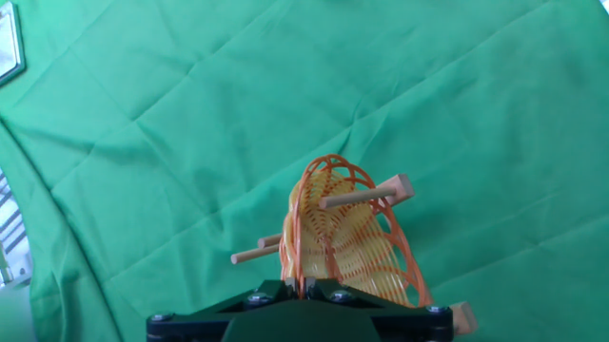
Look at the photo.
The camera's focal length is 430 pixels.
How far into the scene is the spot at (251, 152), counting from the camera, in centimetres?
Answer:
Roughly 51.4 centimetres
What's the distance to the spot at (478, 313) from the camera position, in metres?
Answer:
Roughly 0.394 metres
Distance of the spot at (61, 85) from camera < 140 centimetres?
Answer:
Yes
